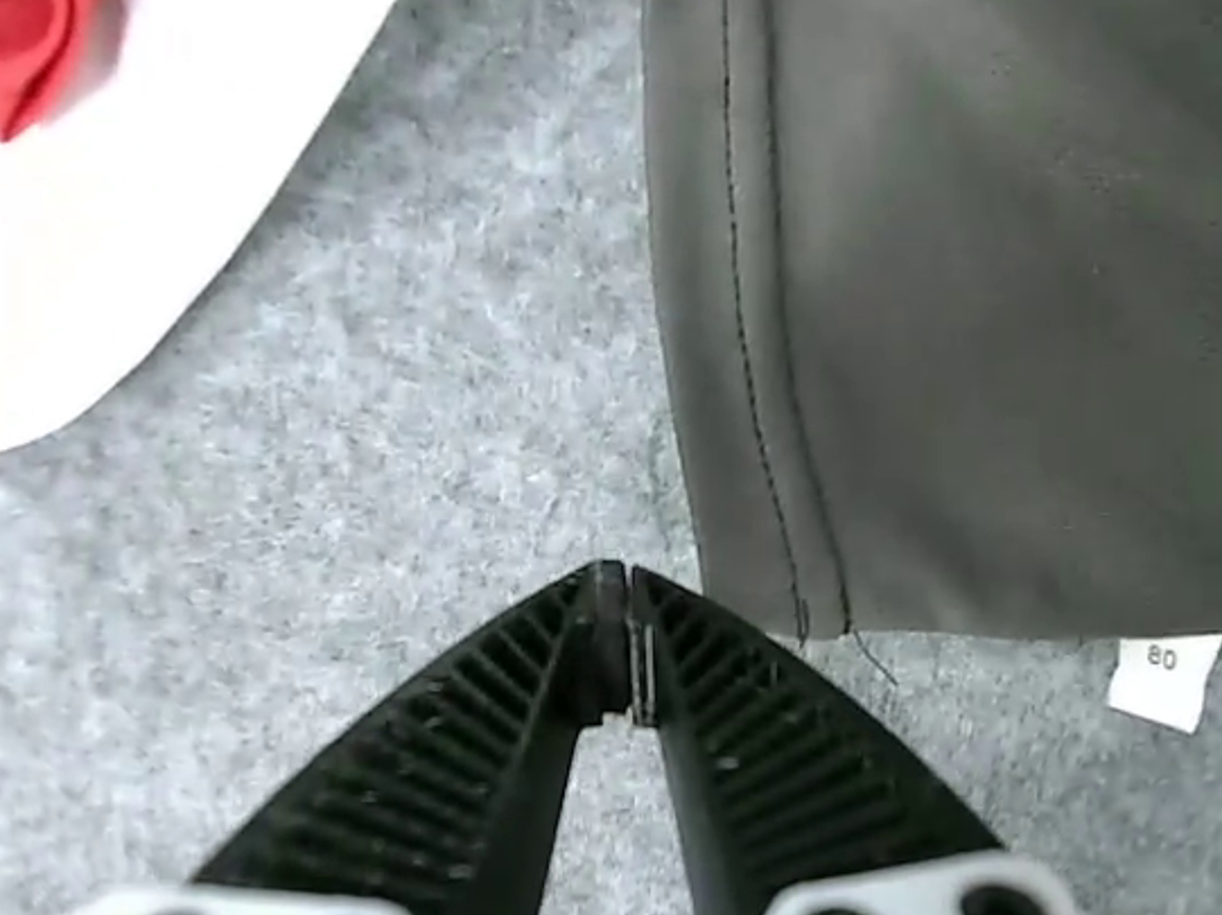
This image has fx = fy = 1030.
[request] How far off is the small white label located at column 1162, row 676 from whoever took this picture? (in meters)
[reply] 0.17 m
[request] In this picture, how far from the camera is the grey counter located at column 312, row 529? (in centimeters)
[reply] 16 cm
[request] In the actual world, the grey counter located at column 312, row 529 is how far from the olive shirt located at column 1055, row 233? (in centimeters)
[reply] 12 cm
